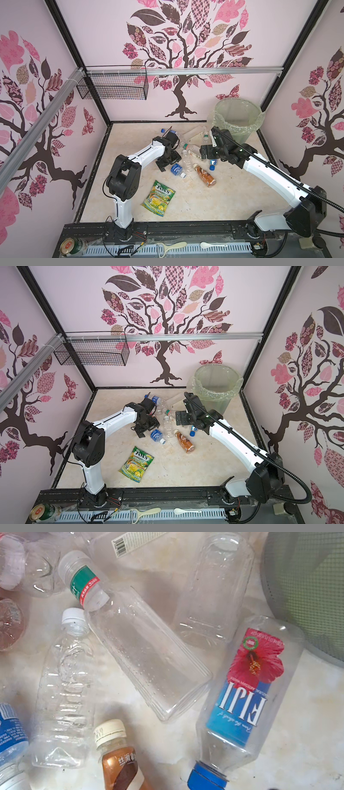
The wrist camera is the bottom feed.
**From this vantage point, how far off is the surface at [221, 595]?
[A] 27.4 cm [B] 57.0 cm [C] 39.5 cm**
[A] 27.4 cm

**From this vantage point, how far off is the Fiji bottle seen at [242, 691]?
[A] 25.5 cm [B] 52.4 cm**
[A] 25.5 cm

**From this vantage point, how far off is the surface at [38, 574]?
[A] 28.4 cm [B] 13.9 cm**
[A] 28.4 cm

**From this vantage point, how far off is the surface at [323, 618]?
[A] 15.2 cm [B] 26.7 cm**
[B] 26.7 cm

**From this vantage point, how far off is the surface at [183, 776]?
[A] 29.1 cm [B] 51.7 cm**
[A] 29.1 cm

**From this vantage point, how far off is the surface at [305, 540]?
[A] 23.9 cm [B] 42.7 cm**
[A] 23.9 cm

